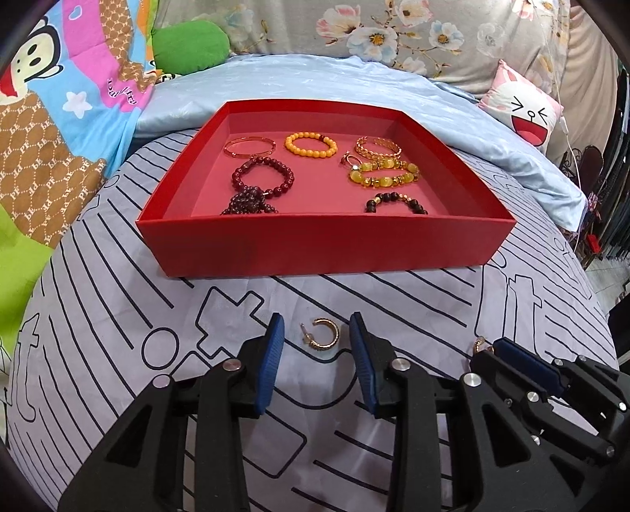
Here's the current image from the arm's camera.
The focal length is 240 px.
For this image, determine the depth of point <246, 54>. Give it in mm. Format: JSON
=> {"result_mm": 733}
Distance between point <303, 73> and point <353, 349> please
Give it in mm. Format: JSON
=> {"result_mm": 643}
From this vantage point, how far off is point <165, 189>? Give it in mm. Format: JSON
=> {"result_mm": 129}
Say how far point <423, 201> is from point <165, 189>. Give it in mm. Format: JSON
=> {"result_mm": 216}
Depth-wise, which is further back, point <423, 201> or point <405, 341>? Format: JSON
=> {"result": "point <423, 201>"}
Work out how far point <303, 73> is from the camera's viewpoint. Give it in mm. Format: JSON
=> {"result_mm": 492}
